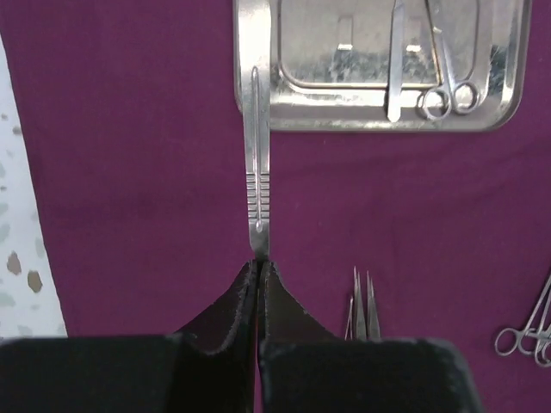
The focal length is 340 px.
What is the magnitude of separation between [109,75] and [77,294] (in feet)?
0.636

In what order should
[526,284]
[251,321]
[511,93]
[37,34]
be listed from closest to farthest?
1. [251,321]
2. [37,34]
3. [511,93]
4. [526,284]

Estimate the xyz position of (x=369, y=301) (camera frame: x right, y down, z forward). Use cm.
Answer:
(8.3, 8.6, 31.3)

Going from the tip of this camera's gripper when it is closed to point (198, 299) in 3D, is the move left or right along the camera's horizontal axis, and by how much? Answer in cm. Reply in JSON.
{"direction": "left", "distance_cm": 6.7}

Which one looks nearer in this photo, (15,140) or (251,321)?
(251,321)

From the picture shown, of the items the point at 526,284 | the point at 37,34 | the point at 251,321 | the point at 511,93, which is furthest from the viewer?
the point at 526,284

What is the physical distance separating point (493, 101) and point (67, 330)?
1.430 feet

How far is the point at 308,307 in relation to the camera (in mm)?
312

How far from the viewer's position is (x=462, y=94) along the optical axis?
29.1 centimetres

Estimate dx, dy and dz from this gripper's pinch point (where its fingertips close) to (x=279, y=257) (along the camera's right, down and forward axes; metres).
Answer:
(0.007, 0.019, 0.156)

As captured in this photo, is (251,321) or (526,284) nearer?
(251,321)

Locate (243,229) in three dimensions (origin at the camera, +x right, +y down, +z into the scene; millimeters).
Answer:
(-34, 18, 299)

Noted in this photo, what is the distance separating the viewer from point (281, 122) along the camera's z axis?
287mm

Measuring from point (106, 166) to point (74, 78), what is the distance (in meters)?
0.075

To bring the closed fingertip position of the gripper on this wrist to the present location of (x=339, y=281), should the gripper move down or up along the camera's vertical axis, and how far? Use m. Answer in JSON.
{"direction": "down", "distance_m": 0.043}

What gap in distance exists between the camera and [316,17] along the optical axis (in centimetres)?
27.7

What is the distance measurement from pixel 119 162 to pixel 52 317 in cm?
15.6

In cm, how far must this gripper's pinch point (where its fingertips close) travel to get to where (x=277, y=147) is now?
16.2

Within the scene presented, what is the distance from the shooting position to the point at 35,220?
288mm

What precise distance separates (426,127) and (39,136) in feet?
1.089

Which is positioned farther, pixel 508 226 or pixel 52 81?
pixel 508 226

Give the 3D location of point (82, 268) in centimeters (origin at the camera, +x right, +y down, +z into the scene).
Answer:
(-17.7, 5.2, 29.6)

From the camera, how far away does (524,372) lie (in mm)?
334

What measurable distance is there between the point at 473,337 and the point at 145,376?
37.4 cm

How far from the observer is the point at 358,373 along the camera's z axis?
0.103 ft

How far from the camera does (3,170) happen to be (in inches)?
11.07

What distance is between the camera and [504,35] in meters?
0.286
